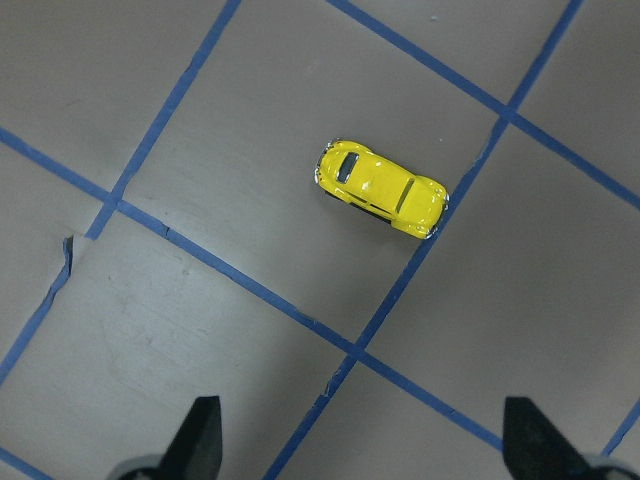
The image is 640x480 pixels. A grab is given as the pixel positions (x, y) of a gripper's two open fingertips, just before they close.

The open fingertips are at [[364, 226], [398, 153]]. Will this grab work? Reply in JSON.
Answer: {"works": true}

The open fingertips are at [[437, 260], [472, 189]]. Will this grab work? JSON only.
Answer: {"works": false, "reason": "misses"}

